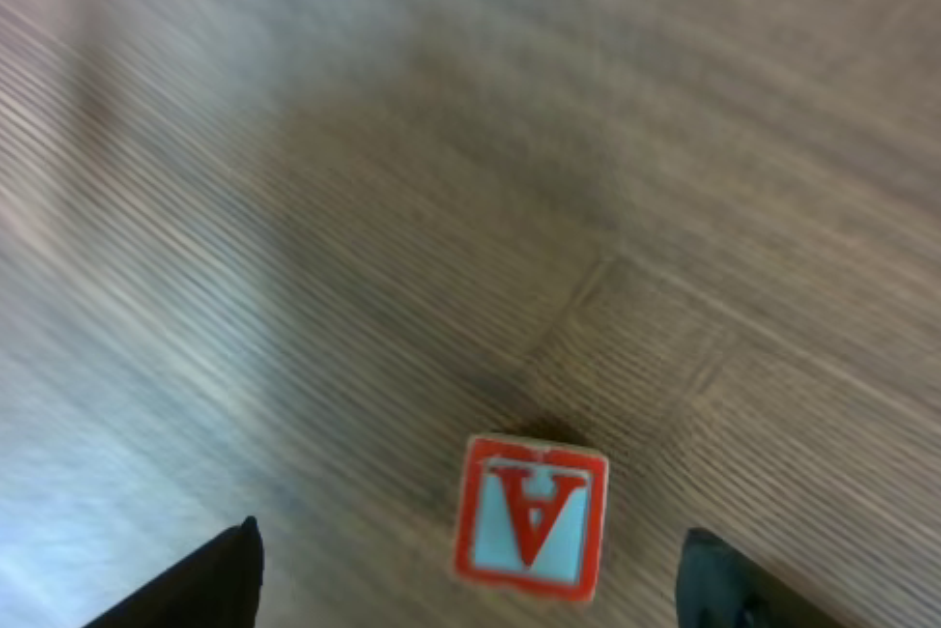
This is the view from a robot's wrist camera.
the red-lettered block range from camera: 12.9cm.
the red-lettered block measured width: 2.9cm.
